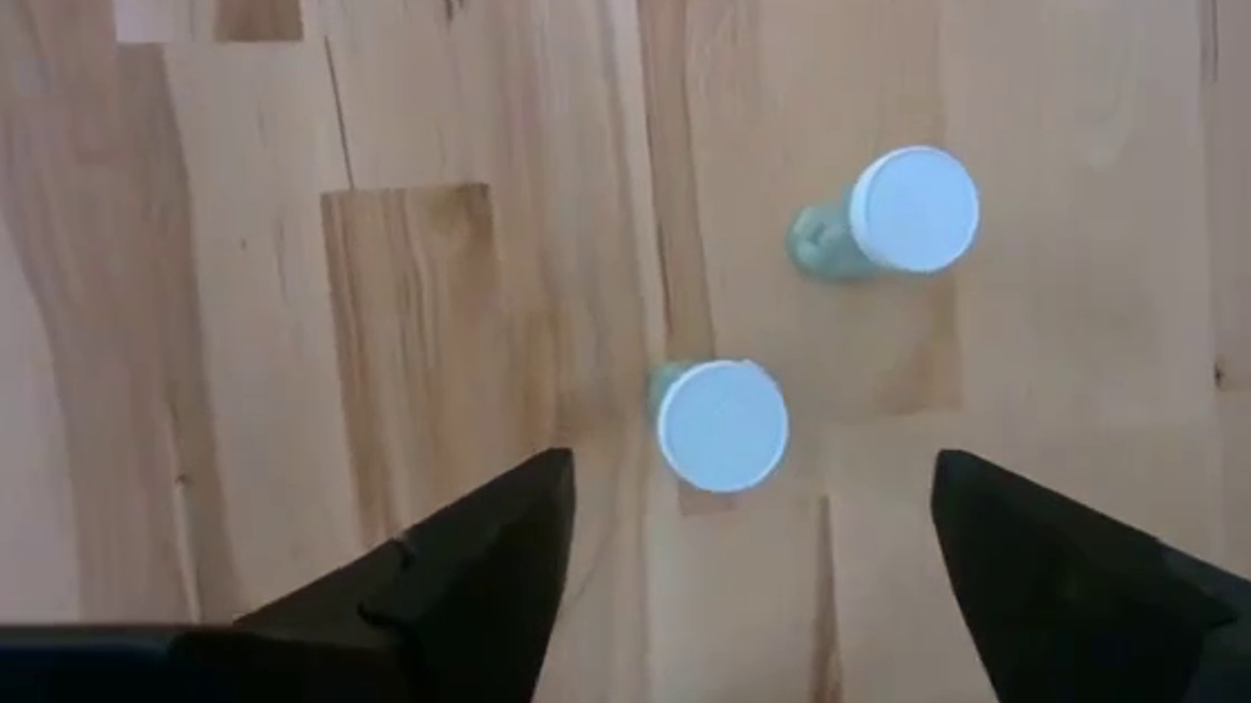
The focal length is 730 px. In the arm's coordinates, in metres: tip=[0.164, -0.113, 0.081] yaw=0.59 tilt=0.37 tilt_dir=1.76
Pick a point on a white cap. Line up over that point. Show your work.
White cap: pixel (914, 211)
Spot straight below the gripper: (721, 447)
Error right in the image: about 0.041 m
Error up in the image: about 0.049 m
Image right, in the arm's axes = (cos(yaw), sin(yaw)) = (cos(0.59), sin(0.59)) = (0.831, 0.556)
Image up, in the arm's axes = (-sin(yaw), cos(yaw)) = (-0.556, 0.831)
Move = error right * image right + error up * image up = 0.041 * (0.831, 0.556) + 0.049 * (-0.556, 0.831) = (0.007, 0.064) m
New position = tip + move = (0.164, -0.113) + (0.007, 0.064) = (0.171, -0.049) m
Distance to move = sqrt(0.007^2 + 0.064^2) = 0.064 m
Lined up before the move (within 0.02 m)? 0.064 >= 0.02, so no
